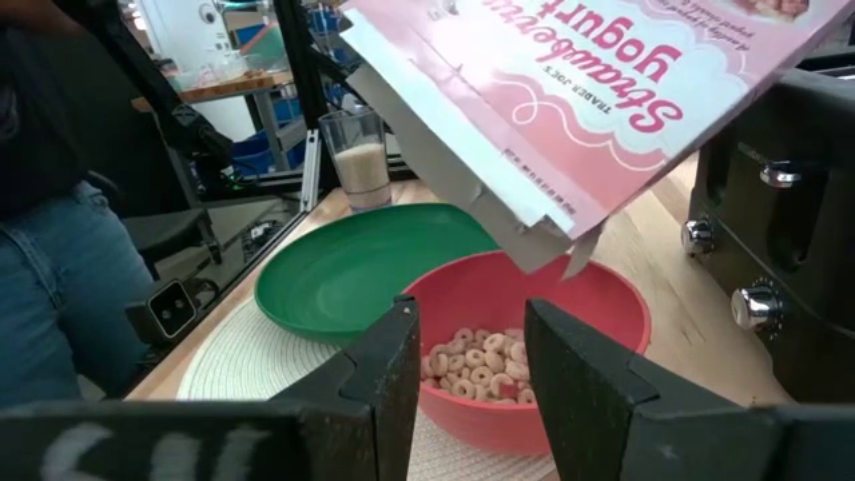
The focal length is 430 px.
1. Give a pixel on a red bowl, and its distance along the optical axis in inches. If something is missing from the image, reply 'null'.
(588, 305), 12 inches
